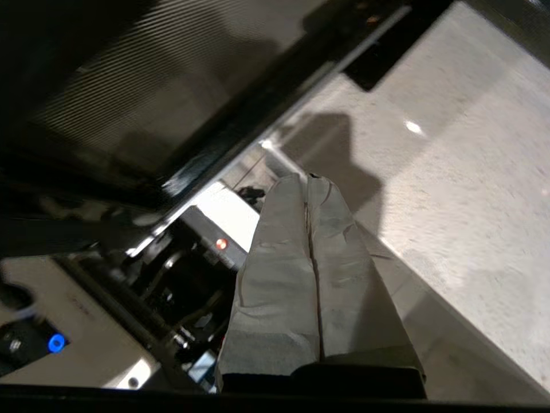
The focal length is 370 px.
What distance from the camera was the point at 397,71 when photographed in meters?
0.35

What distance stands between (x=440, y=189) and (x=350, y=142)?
9.5 cm

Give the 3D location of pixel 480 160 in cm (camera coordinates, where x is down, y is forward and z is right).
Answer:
(-4.3, 34.5, 19.1)

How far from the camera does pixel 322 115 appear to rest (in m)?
0.36

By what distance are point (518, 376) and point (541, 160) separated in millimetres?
199

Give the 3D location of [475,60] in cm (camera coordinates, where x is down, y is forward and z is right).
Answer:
(-13.8, 35.0, 18.9)

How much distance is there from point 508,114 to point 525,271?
14.5cm

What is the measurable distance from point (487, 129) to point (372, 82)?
116 mm

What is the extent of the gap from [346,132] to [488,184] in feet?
0.46

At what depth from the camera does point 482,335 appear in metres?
0.34

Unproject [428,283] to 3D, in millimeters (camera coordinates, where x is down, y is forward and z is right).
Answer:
(71, 344, 142)

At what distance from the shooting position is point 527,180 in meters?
0.34

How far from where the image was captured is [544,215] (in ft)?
1.11

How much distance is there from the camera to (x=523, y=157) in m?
0.34

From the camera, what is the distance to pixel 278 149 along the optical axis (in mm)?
362

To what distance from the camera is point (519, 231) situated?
0.34 metres

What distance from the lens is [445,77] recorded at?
35.1cm

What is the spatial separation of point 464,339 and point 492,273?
68mm
